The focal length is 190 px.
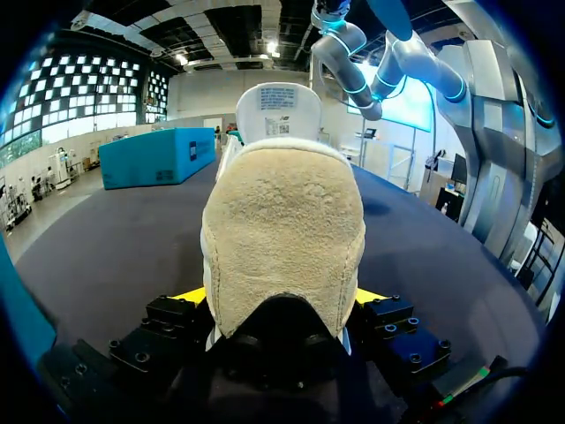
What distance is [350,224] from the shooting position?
0.07m

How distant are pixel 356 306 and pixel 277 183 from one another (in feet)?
0.25

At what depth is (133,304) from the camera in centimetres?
10.9

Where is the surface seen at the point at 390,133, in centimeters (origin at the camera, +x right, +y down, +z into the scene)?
(213.0, -160.1, 291.4)

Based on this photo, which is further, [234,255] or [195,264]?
[195,264]

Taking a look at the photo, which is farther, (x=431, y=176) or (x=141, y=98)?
(x=141, y=98)

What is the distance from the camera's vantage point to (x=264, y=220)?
0.230 ft

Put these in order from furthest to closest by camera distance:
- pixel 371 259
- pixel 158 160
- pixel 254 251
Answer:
pixel 158 160 → pixel 371 259 → pixel 254 251

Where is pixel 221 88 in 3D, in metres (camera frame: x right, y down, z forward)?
(-2.043, -4.365, 5.072)

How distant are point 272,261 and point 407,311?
71 mm

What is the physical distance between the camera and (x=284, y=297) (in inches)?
2.64

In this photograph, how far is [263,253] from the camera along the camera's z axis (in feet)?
0.23

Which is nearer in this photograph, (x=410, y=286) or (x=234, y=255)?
(x=234, y=255)

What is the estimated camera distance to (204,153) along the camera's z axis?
0.57 metres

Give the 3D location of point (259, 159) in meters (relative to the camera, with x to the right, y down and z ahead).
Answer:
(-0.008, -0.022, 0.068)

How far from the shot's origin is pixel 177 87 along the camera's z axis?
4.75 metres

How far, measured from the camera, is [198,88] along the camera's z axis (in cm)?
494.3

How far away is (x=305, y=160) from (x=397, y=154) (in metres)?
3.71

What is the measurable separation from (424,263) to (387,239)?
6.5 centimetres

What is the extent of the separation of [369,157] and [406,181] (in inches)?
48.57

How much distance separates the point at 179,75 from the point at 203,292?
7709mm

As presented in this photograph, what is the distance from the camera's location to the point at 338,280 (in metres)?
0.07

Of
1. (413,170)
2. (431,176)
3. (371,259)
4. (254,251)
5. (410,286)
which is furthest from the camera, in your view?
(413,170)
